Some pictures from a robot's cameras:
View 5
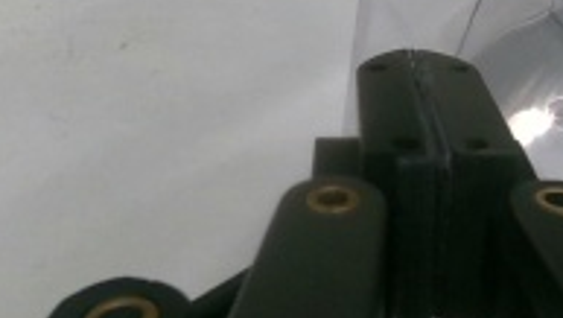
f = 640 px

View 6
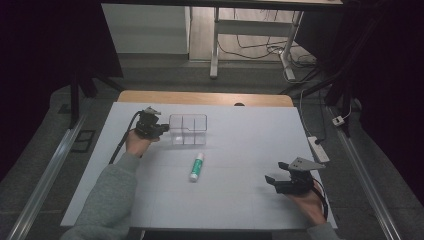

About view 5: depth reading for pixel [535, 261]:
0.07 meters
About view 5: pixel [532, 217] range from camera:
0.08 meters
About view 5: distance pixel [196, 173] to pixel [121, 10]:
0.06 meters
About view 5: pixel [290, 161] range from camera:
0.17 meters
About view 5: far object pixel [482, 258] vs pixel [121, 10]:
Pixel [121, 10]
